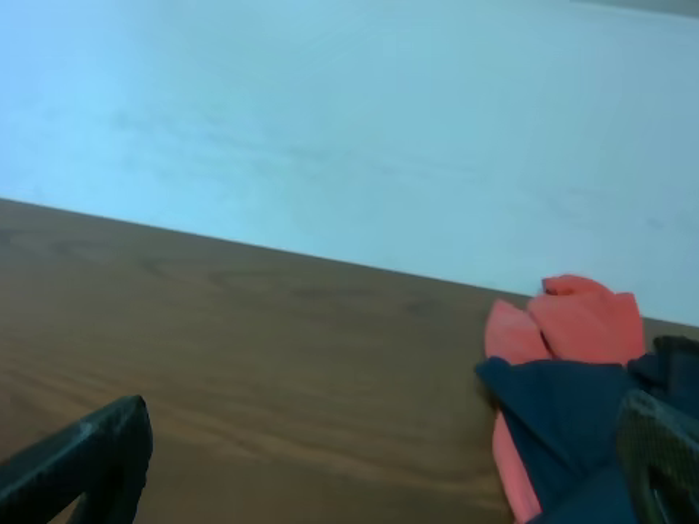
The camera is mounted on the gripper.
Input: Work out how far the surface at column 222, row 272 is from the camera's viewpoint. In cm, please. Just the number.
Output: 58.8
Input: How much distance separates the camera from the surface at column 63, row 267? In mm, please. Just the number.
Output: 557
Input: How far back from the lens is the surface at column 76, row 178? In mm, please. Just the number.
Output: 684
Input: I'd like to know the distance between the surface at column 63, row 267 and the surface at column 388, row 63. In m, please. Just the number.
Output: 0.440
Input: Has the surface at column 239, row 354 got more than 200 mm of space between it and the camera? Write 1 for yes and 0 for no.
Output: 1
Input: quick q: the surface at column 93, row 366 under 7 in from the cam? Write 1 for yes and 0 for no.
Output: 0
